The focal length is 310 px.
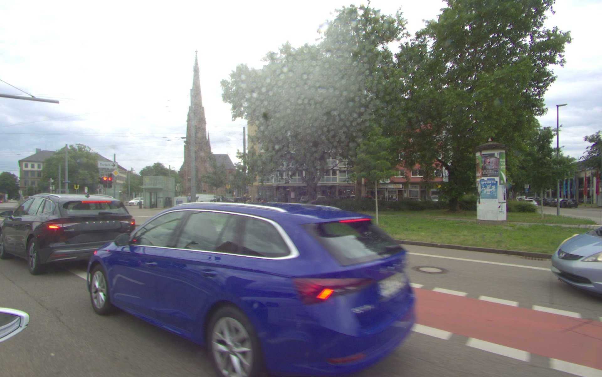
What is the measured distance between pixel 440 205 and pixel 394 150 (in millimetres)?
9297

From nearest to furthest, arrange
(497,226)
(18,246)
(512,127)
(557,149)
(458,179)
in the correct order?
1. (18,246)
2. (497,226)
3. (557,149)
4. (512,127)
5. (458,179)

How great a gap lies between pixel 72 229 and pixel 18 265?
7.67 ft

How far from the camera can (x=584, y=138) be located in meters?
10.9

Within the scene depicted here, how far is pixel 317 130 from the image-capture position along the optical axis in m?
28.8

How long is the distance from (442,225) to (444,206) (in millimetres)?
15598

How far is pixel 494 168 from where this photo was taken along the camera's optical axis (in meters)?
16.1

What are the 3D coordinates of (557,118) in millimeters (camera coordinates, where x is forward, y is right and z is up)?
(24528, 20447, 5801)

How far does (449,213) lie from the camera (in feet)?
89.5

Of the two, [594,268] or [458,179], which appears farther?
[458,179]

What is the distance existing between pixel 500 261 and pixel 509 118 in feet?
66.8

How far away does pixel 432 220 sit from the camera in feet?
66.7

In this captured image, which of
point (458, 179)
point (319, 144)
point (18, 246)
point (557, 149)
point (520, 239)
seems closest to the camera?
point (18, 246)

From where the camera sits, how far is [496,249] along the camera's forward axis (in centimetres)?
911

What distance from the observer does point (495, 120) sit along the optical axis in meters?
20.1

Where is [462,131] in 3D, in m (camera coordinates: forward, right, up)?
(24.42, 12.81, 4.80)

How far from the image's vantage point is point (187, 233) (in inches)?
128

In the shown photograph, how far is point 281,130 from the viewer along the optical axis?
2865cm

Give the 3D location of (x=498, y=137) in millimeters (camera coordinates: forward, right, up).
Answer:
(23662, 15161, 4203)

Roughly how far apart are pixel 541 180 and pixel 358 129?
558 inches

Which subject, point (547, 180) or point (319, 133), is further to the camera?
point (319, 133)

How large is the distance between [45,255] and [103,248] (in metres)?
2.79

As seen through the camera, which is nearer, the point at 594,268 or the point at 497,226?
the point at 594,268
